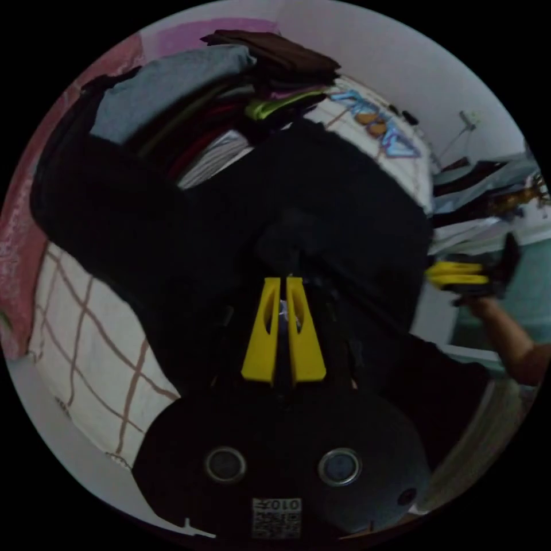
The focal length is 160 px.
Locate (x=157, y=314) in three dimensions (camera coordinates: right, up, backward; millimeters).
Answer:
(-219, -63, -243)

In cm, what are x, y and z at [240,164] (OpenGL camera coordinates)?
(-8.5, 26.3, -30.8)

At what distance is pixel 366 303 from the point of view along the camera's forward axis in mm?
341

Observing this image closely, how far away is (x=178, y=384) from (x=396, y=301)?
55.3 cm

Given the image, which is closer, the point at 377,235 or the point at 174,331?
the point at 174,331

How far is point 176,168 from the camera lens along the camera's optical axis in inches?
7.76

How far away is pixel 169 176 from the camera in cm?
19.8

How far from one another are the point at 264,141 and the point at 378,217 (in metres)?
0.362

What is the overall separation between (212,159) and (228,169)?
1.71 inches

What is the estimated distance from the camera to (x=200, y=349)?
256 mm

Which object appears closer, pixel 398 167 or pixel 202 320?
pixel 202 320

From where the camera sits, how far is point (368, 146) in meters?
0.444

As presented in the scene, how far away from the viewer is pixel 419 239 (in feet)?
1.372

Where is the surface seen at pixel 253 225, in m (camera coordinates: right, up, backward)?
(-0.046, 0.104, -0.300)

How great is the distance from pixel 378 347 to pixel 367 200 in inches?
15.47

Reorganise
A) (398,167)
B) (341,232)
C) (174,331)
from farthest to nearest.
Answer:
(398,167)
(341,232)
(174,331)

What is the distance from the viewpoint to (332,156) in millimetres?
366

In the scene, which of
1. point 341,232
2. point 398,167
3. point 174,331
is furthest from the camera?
point 398,167

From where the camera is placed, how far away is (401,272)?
14.88 inches

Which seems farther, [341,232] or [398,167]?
[398,167]

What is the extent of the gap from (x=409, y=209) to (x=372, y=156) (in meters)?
0.237

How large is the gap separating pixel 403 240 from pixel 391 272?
0.434 feet

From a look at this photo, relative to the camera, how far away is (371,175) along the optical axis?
0.401 metres
